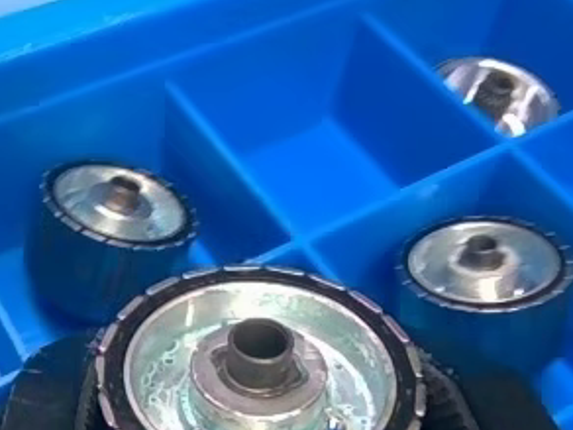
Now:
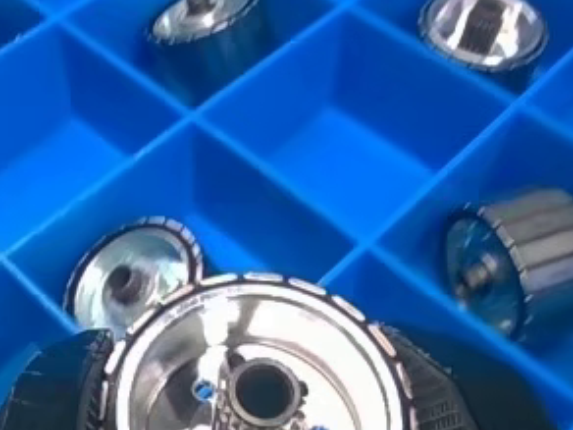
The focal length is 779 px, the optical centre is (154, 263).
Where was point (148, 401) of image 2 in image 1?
moved
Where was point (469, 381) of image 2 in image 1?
on the gripper
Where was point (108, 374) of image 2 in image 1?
on the gripper
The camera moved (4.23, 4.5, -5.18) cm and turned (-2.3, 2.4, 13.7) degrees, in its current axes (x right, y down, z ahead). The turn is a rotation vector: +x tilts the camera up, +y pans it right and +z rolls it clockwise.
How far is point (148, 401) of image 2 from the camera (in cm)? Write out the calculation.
In image 1: it moved, so can't triangulate
Estimated depth ≈ 8.6 cm
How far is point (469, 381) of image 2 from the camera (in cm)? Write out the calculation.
In image 1: it moves with the camera, so can't triangulate
Estimated depth ≈ 8.0 cm
